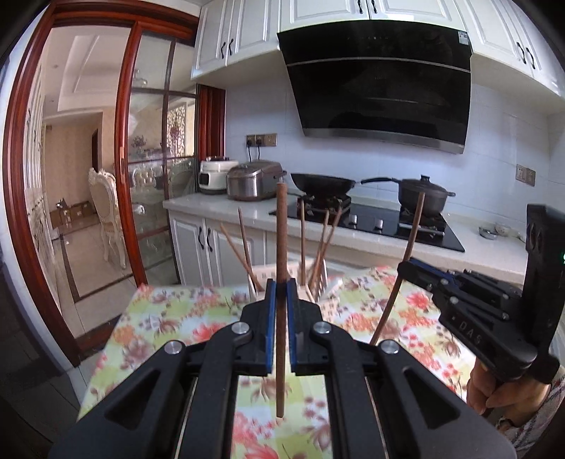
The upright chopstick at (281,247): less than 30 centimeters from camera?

yes

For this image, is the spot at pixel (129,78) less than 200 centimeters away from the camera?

yes

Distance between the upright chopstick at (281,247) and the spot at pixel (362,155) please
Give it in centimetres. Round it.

120

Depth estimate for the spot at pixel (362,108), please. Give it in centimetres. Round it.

90

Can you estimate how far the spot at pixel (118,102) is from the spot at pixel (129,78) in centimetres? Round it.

17

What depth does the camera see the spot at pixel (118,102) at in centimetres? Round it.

86

